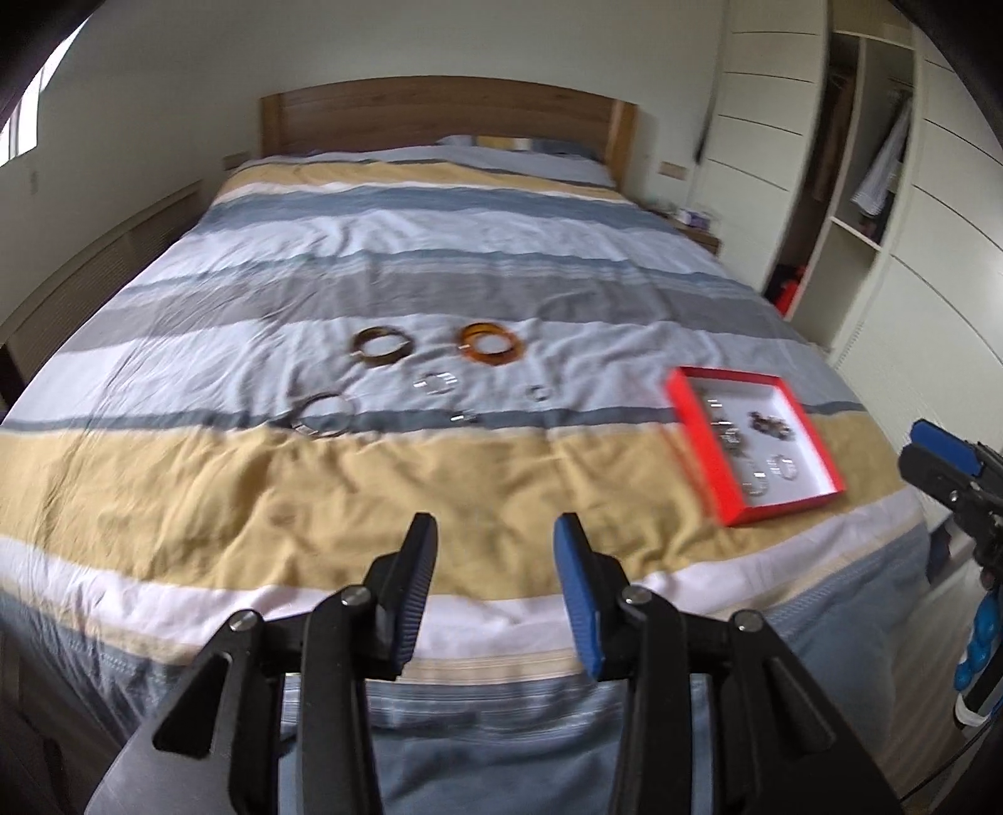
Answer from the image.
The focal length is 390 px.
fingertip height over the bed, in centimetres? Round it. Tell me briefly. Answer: The drop is 16 cm.
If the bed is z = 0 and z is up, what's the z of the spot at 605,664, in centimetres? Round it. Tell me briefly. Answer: Its height is 20 cm.
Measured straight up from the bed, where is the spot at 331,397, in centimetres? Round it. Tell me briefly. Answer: Its height is 0 cm.
